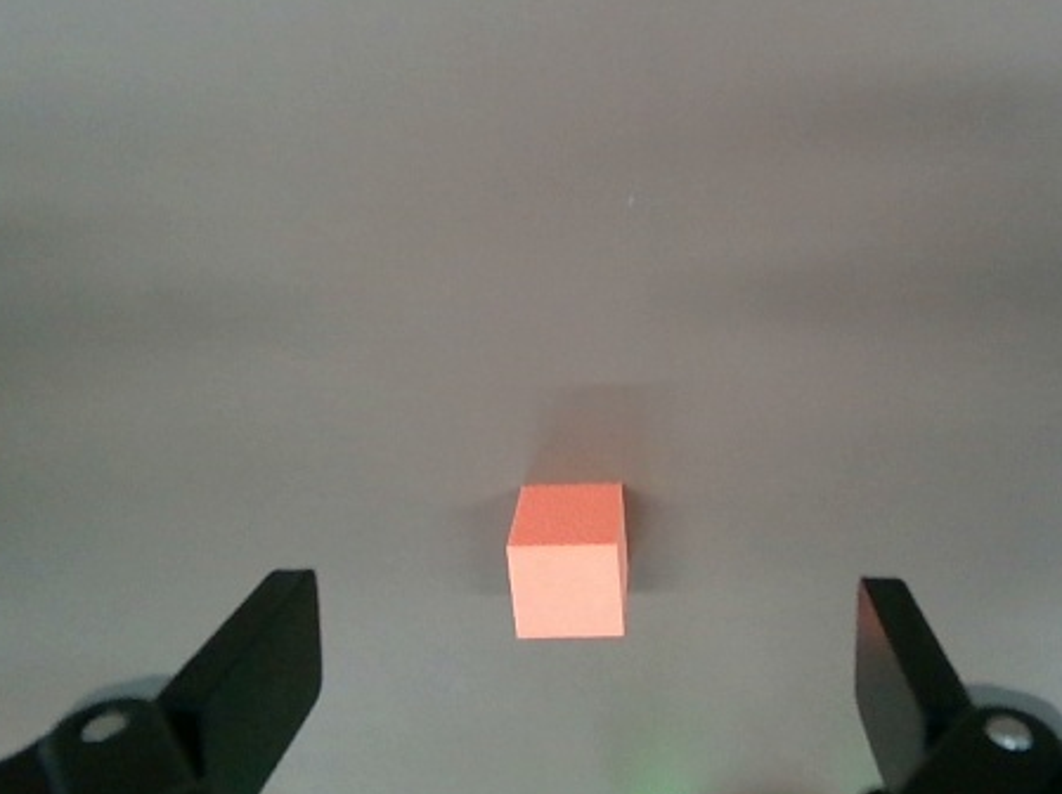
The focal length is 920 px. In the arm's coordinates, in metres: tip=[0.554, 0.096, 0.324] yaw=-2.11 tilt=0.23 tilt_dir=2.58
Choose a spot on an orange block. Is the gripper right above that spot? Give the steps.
Orange block: pixel (568, 551)
Going straight down, the gripper lands at: (630, 164)
Error right in the picture ≈ -0.036 m
Error up in the picture ≈ -0.200 m
Picture right, in the arm's axes = (cos(yaw), sin(yaw)) = (cos(-2.11), sin(-2.11)) = (-0.513, -0.858)
Picture up, in the arm's axes = (-sin(yaw), cos(yaw)) = (0.858, -0.513)
Move = error right × picture right + error up × picture up = -0.036 × (-0.513, -0.858) + (-0.200) × (0.858, -0.513) = (-0.153, 0.133) m
Goal = tip + move = (0.554, 0.096) + (-0.153, 0.133) = (0.401, 0.229) m
Distance to move = √((-0.153)² + 0.133²) = 0.203 m
Lined up (within 0.02 m)? 0.203 ≥ 0.02, so no
